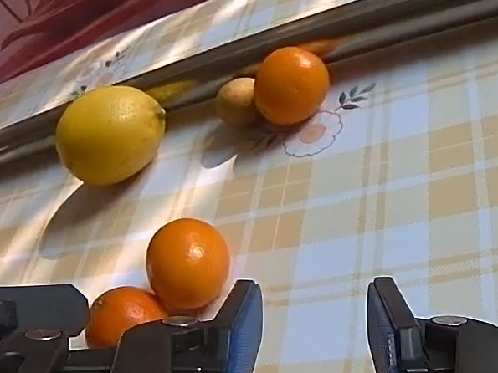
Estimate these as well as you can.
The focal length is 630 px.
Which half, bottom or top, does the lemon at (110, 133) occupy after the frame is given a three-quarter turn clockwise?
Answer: Bottom.
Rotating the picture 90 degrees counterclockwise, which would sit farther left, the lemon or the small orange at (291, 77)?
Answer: The small orange.
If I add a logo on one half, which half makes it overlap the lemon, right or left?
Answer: Left.
